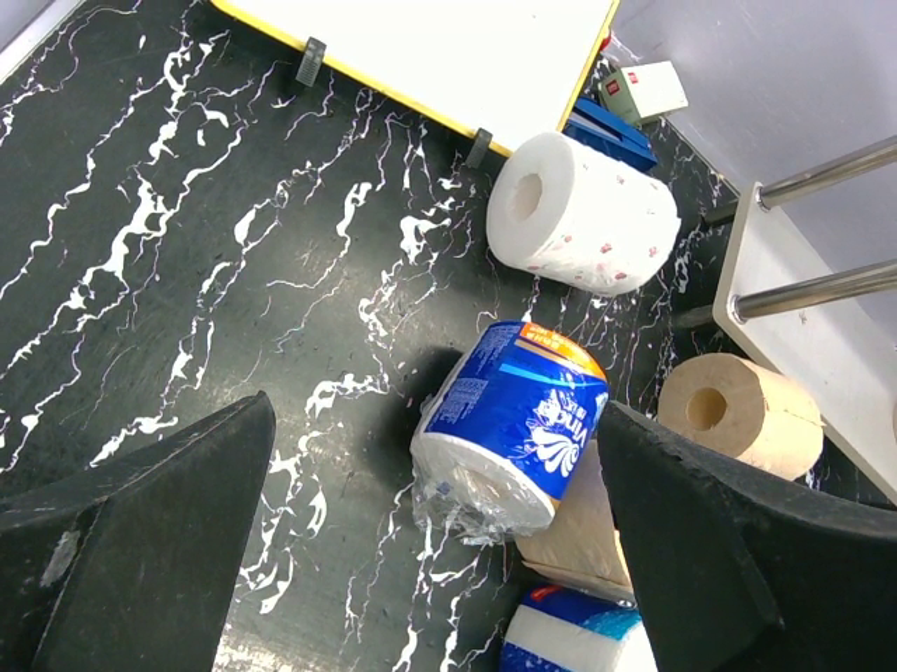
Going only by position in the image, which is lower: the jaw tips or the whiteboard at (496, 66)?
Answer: The jaw tips.
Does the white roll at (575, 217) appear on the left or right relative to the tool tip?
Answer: Right.
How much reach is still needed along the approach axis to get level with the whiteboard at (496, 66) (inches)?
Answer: 14.4 inches.
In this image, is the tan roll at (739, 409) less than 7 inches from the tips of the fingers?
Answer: No.
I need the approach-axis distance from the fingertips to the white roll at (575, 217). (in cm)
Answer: 24.1 centimeters.
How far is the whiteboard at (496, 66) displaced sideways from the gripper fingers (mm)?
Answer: 45 millimeters right.
